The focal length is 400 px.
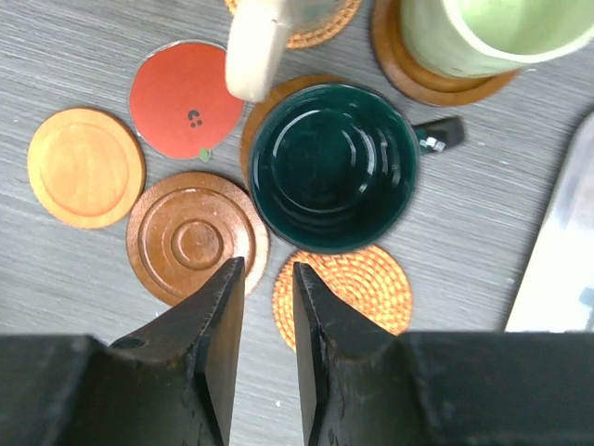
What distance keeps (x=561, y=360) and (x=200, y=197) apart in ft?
0.911

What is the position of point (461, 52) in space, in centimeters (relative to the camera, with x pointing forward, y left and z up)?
(20.4, -8.2, 8.5)

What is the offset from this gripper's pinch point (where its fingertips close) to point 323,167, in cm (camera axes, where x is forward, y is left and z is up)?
(12.9, -3.0, 5.5)

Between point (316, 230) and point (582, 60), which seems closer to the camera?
point (316, 230)

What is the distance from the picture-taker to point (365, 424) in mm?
54

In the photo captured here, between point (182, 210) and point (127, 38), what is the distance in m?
0.128

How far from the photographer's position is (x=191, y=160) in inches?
11.69

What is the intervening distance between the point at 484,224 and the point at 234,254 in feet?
0.623

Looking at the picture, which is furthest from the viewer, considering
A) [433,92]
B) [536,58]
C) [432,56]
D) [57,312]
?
[57,312]

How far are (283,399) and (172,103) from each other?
0.254m

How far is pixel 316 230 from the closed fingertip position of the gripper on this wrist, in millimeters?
99

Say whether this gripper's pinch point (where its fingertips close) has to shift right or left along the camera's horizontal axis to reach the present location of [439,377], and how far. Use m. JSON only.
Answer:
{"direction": "right", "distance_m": 0.024}

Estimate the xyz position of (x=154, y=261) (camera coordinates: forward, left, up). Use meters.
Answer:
(0.304, 0.110, -0.030)

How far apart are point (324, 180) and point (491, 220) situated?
0.430 feet

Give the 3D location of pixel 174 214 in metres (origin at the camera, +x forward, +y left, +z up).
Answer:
(0.296, 0.092, 0.007)

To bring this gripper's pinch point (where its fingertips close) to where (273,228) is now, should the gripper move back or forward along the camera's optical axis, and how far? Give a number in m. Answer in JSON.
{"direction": "forward", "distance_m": 0.061}

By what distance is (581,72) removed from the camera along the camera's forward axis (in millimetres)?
286

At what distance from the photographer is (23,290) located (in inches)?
12.51

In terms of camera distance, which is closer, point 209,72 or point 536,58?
point 536,58

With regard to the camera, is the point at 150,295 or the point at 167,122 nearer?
the point at 167,122

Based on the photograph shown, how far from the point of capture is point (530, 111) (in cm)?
29.1

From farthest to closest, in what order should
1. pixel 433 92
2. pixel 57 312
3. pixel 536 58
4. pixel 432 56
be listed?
pixel 57 312, pixel 433 92, pixel 432 56, pixel 536 58

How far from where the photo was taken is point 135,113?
28.7 centimetres

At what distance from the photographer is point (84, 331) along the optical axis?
0.326 meters

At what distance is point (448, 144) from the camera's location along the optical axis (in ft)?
0.733

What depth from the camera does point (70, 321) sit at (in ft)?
1.062

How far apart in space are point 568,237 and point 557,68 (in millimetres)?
121
